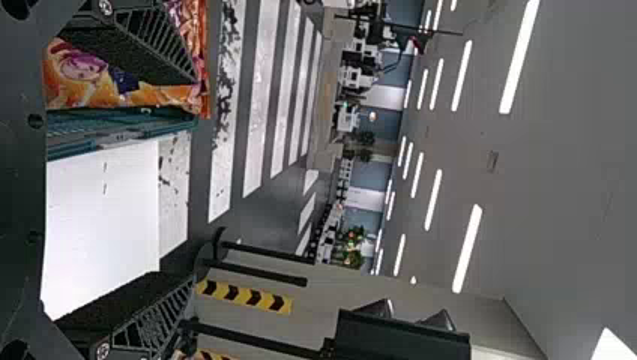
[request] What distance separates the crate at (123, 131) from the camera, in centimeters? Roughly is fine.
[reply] Around 36cm.
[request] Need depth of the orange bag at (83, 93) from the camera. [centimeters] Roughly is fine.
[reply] Somewhere near 38cm.
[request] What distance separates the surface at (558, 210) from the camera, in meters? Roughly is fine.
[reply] Around 2.51m.
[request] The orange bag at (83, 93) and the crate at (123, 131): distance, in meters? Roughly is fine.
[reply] It comes to 0.08m.
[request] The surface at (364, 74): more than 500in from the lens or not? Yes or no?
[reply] No.
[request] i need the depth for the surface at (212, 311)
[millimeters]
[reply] 2652mm, roughly.
